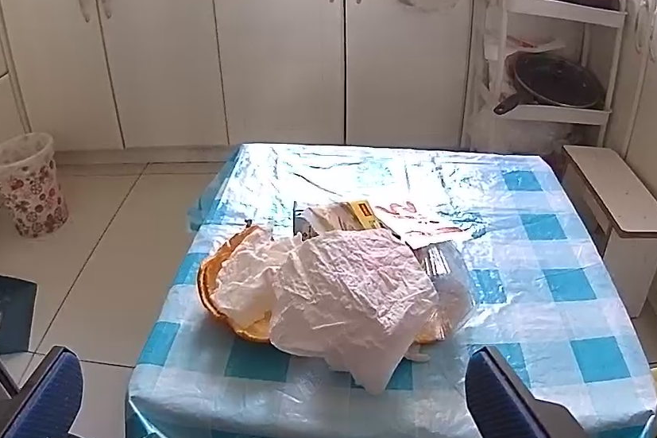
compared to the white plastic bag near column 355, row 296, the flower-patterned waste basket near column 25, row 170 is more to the left in this shot.
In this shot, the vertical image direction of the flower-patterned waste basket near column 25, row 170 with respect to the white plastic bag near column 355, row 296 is up.
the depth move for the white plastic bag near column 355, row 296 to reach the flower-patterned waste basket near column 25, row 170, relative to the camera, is farther
